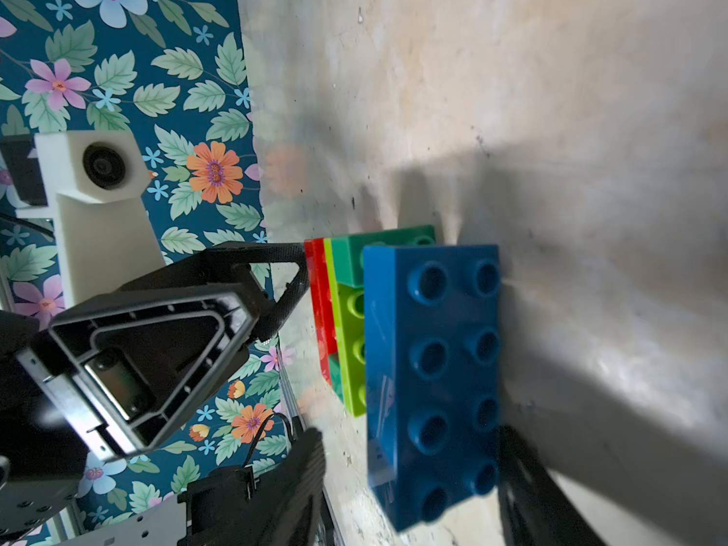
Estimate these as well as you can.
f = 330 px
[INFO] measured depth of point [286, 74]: 25 centimeters
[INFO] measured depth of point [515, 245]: 7 centimeters
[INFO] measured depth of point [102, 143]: 17 centimeters
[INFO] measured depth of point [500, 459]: 8 centimeters
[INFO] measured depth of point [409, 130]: 10 centimeters
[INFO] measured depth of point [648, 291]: 5 centimeters
